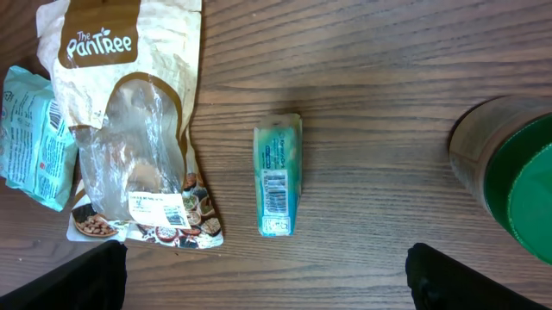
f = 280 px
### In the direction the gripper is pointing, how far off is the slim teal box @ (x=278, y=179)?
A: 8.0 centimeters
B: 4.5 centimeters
A

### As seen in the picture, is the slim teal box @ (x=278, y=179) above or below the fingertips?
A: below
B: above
B

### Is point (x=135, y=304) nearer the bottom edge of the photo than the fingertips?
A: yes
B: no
A

